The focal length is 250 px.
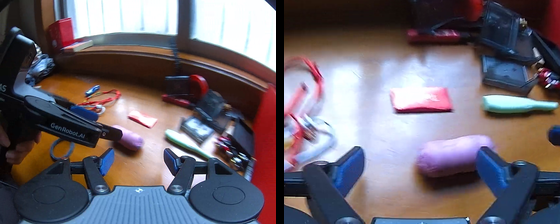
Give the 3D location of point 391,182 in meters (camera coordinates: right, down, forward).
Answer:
(-0.023, 0.053, 0.180)

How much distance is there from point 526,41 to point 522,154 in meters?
0.175

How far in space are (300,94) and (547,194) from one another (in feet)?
0.672

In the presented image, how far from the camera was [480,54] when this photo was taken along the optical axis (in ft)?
0.987

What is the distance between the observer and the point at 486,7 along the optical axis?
295 mm

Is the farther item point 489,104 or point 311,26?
point 311,26

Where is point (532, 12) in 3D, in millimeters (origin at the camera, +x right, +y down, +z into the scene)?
(201, -176, 385)

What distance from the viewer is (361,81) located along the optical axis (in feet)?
0.766

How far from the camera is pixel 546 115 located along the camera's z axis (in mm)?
260

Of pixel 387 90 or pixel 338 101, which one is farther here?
pixel 387 90

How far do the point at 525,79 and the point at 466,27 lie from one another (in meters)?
0.104

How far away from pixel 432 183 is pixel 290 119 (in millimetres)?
126

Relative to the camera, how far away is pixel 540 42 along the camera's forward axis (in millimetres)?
315

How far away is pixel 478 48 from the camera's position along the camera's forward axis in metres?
0.308

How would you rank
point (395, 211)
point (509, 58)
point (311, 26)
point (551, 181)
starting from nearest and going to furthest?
point (551, 181) < point (395, 211) < point (311, 26) < point (509, 58)

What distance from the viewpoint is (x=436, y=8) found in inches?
11.03

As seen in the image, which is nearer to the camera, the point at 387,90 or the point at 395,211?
the point at 395,211

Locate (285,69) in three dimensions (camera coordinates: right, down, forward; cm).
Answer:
(-13.8, -4.1, 22.0)

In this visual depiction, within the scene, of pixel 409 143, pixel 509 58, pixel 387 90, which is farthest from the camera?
pixel 509 58

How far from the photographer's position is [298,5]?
0.828 feet

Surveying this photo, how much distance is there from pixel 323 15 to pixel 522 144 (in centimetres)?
27.5

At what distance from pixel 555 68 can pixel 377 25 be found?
23.6 cm

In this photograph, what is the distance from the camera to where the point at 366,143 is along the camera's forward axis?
0.640 ft
